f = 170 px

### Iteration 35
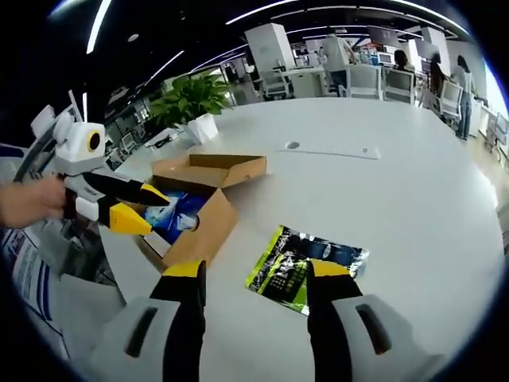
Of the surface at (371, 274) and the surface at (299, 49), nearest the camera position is the surface at (371, 274).
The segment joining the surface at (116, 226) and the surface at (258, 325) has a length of 8.3 inches.
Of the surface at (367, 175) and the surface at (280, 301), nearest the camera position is the surface at (280, 301).
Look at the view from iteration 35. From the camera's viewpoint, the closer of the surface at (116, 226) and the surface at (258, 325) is the surface at (116, 226).
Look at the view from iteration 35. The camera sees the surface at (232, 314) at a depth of 7.6 inches.

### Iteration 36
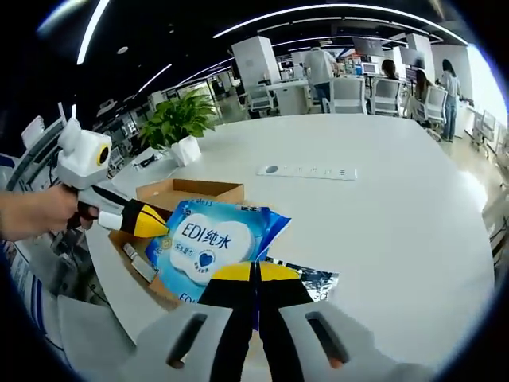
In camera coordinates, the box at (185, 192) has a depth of 20.2 inches.
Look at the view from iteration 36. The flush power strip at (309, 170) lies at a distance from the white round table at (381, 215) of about 9.5 inches.

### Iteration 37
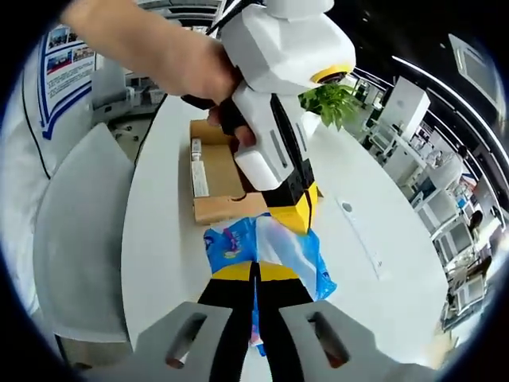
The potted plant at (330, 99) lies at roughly 23.1 inches from the camera.
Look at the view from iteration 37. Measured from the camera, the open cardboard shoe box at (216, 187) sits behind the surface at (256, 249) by 10.8 inches.
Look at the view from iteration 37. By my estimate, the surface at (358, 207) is 19.2 inches from the camera.

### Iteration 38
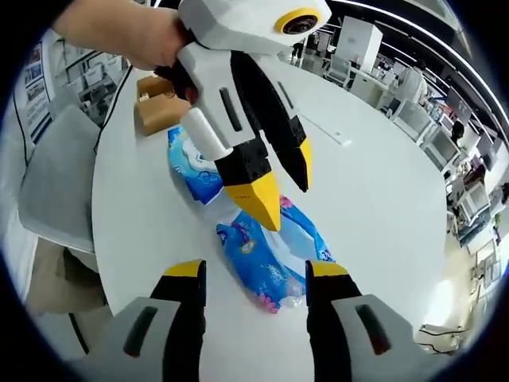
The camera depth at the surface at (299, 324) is 6.0 inches.
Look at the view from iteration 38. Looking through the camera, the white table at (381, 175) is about 13.1 inches away.

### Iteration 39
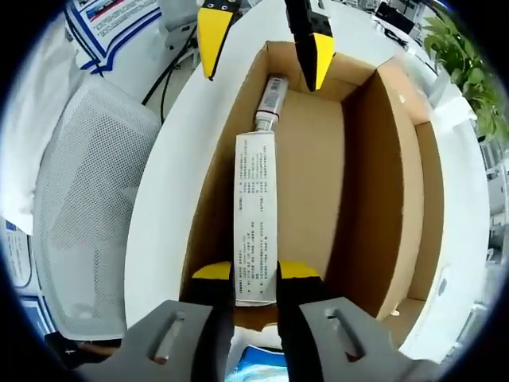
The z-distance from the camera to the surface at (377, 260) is 4.5 inches.
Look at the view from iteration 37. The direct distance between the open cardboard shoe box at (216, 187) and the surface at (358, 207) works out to 18.0 inches.
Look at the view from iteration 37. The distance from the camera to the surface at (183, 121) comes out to 23.5 inches.
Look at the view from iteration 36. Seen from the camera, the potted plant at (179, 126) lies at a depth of 24.6 inches.
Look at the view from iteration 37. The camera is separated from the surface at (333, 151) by 28.3 inches.
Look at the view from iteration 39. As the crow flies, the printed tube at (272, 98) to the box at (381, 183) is 6.5 inches.
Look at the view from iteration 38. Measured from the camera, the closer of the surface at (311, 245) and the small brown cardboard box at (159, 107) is the surface at (311, 245).
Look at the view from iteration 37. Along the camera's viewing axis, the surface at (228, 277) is 3.4 inches out.
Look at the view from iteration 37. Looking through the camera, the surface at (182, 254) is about 10.7 inches away.
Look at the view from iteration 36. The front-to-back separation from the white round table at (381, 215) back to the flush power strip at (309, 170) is 7.3 inches.
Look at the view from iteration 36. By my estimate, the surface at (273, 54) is 168.3 inches from the camera.
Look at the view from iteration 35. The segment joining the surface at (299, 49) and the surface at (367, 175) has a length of 247.6 inches.
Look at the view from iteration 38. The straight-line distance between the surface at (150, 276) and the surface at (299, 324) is 8.0 inches.
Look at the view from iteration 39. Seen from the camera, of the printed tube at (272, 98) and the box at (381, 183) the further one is the printed tube.
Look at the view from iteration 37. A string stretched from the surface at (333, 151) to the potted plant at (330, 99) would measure 9.6 inches.
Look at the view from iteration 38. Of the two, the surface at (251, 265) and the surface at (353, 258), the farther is the surface at (353, 258).
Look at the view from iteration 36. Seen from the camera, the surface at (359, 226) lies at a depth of 10.9 inches.
